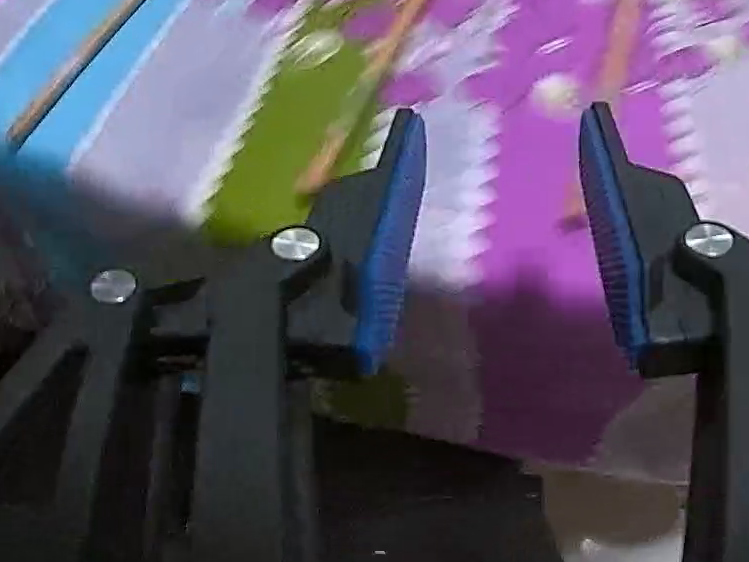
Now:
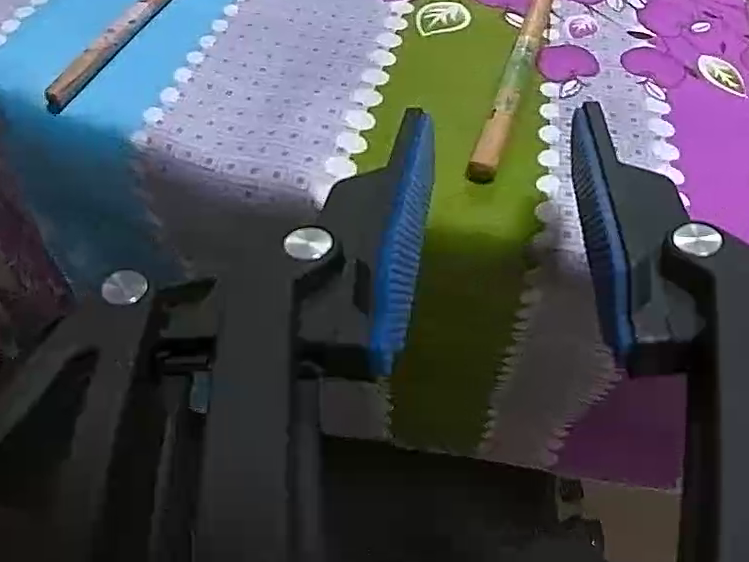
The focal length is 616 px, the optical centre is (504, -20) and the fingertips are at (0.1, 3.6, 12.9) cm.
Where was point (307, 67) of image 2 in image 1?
[194, 110]
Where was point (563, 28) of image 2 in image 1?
[417, 54]
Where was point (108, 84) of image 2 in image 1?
[50, 127]
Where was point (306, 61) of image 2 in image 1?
[194, 104]
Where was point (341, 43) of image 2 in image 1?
[225, 84]
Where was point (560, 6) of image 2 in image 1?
[421, 31]
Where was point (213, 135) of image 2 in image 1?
[120, 172]
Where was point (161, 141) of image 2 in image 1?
[85, 178]
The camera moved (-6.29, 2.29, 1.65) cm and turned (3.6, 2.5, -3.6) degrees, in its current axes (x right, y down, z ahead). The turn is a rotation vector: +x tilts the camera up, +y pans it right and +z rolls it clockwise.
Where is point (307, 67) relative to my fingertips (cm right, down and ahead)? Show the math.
In image 1: (194, 110)
Lens distortion: too large to triangulate
Estimated depth ~ 17.0 cm
Right of the camera ~ -5.7 cm
Down from the camera ~ 2.5 cm
From the fingertips = (right, down, depth) - fingertips = (-5.7, 2.5, 17.0) - (0.1, 3.6, 12.9) = (-5.8, -1.1, 4.1) cm
Between the fingers? no
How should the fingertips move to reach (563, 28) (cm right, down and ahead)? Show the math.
In image 1: (417, 54)
Lens distortion: small
Corrected for the turn = (417, 54) rotated by (-3.6, -2.5, 3.6) degrees = (383, 88)
Shift in x = 383 - 563 = -180 px
Pixels from centre = 383 - 504 = -121 px
Depth = (focal length * move right - pixels from centre * move ahead) / shift = (616 * (-6.29) - (-121) * 1.65) / (-180) = (-3874.64 - (-199.65)) / (-180) = -3674.99 / (-180) = 20.4 cm
Right of the camera = (x - centre x) * depth / focal length = (563 - 504) * 20.4 / 616 = 2.0 cm
Down from the camera = (y - centre y) * depth / focal length = (28 - (-20)) * 20.4 / 616 = 1.6 cm
From the fingertips = (right, down, depth) - fingertips = (2.0, 1.6, 20.4) - (0.1, 3.6, 12.9) = (1.9, -2.0, 7.5) cm
Between the fingers? no
